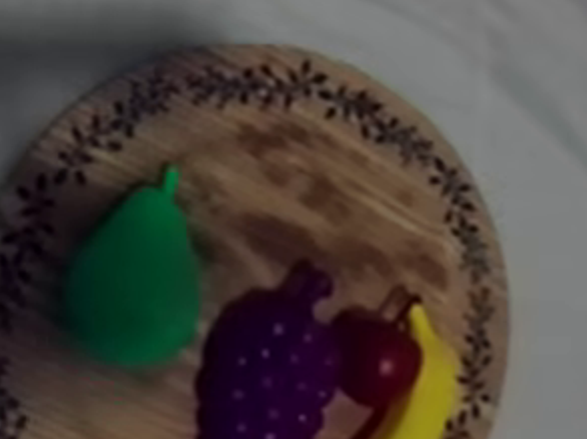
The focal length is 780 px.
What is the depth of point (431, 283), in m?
0.43
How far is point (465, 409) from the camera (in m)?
0.44
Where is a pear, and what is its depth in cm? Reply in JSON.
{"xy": [135, 287], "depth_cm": 33.6}
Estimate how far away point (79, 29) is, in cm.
36.3
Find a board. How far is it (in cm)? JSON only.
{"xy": [309, 157], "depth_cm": 40.5}
